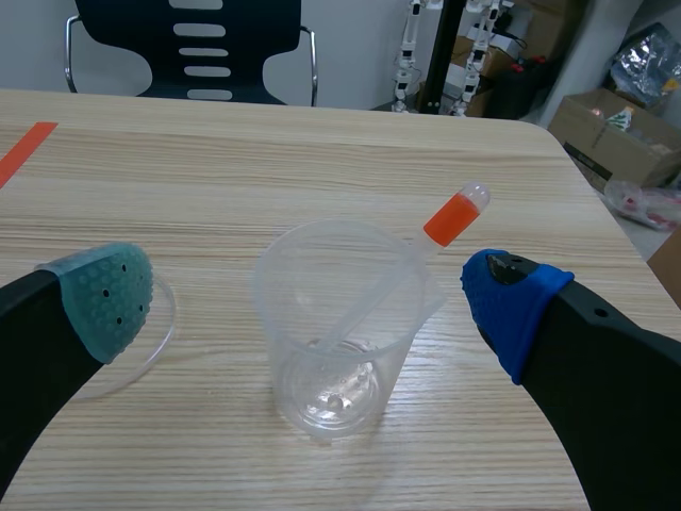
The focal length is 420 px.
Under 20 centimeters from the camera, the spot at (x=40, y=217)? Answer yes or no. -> No
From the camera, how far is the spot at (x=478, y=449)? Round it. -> 23 centimeters
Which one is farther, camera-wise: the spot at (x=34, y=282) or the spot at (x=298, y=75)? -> The spot at (x=298, y=75)
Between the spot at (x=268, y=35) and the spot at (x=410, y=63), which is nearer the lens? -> The spot at (x=268, y=35)
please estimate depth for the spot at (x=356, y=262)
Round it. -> 20 centimeters
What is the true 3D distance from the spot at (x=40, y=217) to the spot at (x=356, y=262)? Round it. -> 27 centimeters
